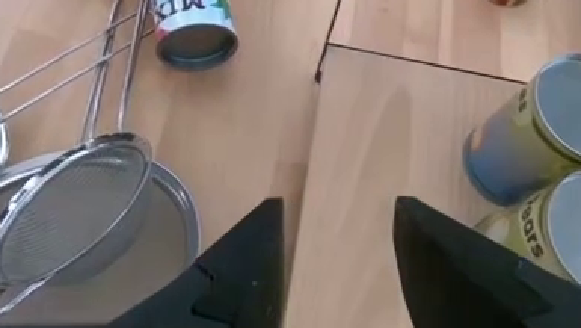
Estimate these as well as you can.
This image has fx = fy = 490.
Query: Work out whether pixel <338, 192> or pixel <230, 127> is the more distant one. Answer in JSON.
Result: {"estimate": "pixel <230, 127>"}
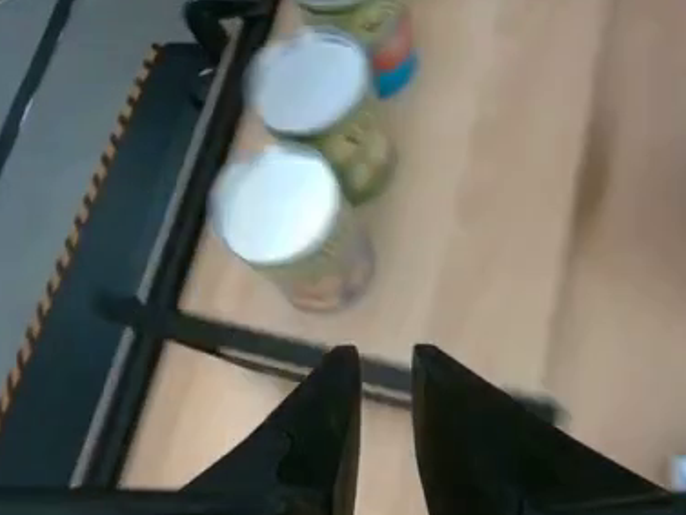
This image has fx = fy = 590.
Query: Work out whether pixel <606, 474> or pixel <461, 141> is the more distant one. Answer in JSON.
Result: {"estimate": "pixel <461, 141>"}
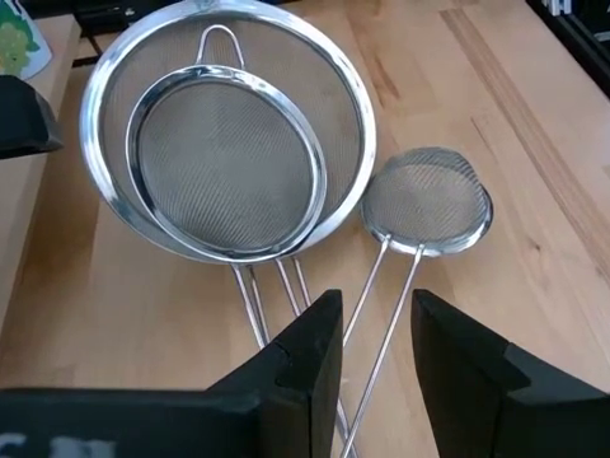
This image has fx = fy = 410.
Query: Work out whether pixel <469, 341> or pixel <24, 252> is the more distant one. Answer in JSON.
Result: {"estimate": "pixel <24, 252>"}
